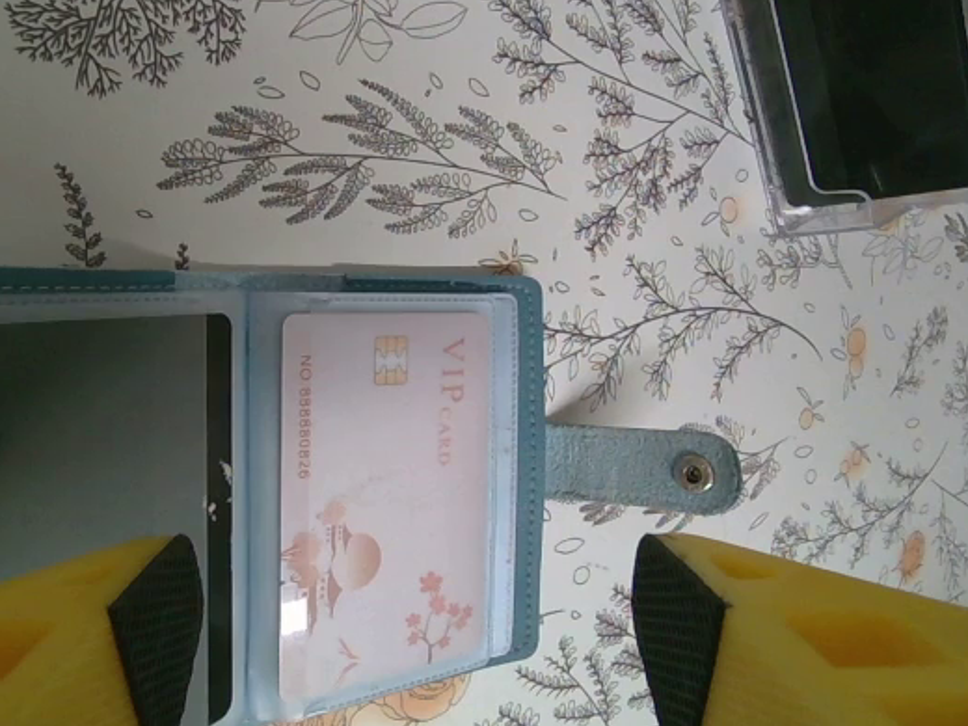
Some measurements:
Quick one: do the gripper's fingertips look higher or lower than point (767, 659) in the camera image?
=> higher
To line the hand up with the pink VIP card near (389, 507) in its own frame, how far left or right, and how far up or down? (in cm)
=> 0.5 cm left; 4.5 cm down
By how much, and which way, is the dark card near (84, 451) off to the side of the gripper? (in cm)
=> 5.6 cm left
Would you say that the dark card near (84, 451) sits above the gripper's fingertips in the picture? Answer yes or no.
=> yes
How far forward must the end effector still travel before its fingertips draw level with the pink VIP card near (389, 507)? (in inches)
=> ~2.4 in
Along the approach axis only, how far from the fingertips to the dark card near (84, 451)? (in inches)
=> ~1.2 in
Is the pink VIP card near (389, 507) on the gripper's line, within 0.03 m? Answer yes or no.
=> no
